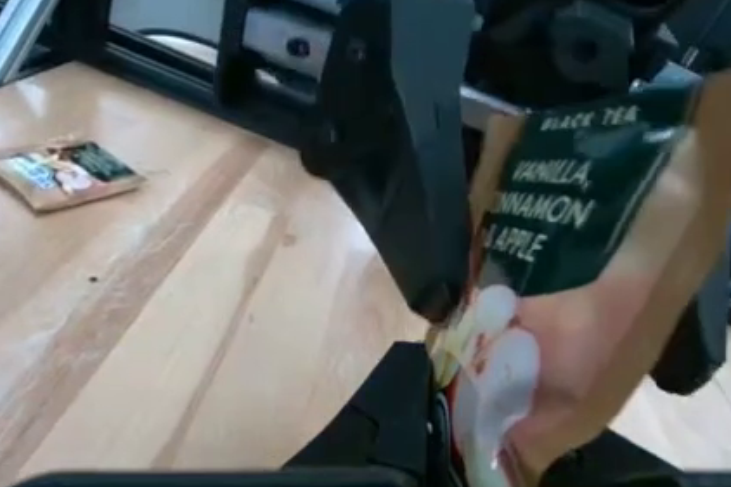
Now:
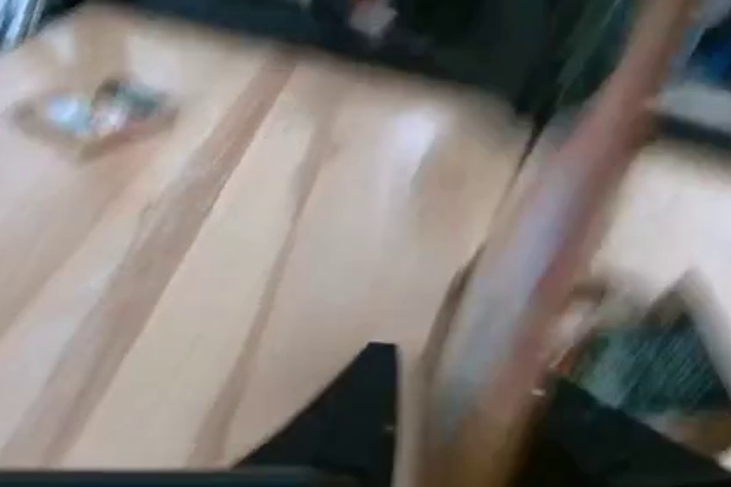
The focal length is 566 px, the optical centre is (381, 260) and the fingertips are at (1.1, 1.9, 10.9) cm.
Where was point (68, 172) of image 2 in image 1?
[21, 227]
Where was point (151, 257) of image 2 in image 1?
[95, 325]
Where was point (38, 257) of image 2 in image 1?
out of view
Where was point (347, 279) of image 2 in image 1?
[287, 371]
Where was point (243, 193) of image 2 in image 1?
[196, 270]
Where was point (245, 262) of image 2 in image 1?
[189, 341]
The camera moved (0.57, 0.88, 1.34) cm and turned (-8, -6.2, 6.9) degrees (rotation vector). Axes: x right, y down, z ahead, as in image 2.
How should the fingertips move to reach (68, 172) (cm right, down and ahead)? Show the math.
In image 1: (21, 227)
Lens distortion: small
Corrected for the turn = (21, 227) rotated by (8, 6.2, -6.9) degrees = (92, 189)
Parallax in x = 92 - 68 = 24 px
Pixels from centre = 92 - 381 = -289 px
Depth = (focal length * move right - pixels from centre * move ahead) / parallax = (566 * 0.57 - (-289) * 1.34) / 24 = (322.62 - (-387.26)) / 24 = 709.88 / 24 = 29.6 cm
Right of the camera = (x - centre x) * depth / focal length = (68 - 381) * 29.6 / 566 = -16.4 cm
Down from the camera = (y - centre y) * depth / focal length = (172 - 260) * 29.6 / 566 = -4.6 cm
From the fingertips = (right, down, depth) - fingertips = (-16.4, -4.6, 29.6) - (1.1, 1.9, 10.9) = (-17.5, -6.5, 18.7) cm
Between the fingers? no
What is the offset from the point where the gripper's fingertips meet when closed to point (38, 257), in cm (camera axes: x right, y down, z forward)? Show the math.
In image 1: out of view, so can't triangulate
Depth by eye ≈ 24.7 cm
Right of the camera = (x - centre x) * depth / focal length = (38 - 381) * 24.7 / 566 = -15.0 cm
Down from the camera = (y - centre y) * depth / focal length = (257 - 260) * 24.7 / 566 = -0.1 cm
From the fingertips = (right, down, depth) - fingertips = (-15.0, -0.1, 24.7) - (1.1, 1.9, 10.9) = (-16.1, -2.0, 13.8) cm
Between the fingers? no
